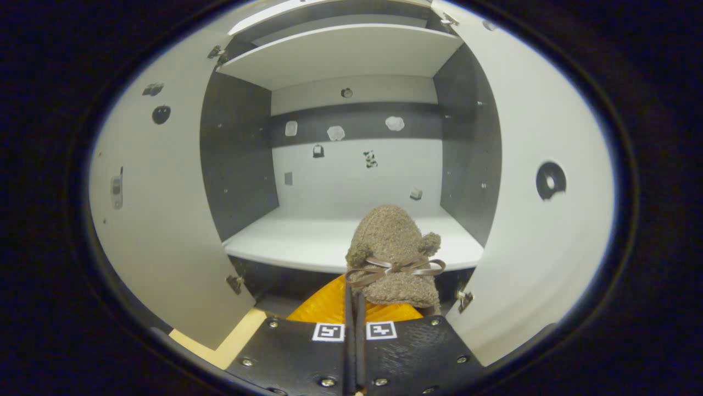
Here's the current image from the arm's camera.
Is the spot at 484,113 nearer the camera than the spot at 406,114, or is it the reverse? The spot at 484,113
Which one's nearer, the spot at 503,190 or the spot at 399,166? The spot at 503,190
am i right that the spot at 349,96 is further from camera than the spot at 288,305 Yes
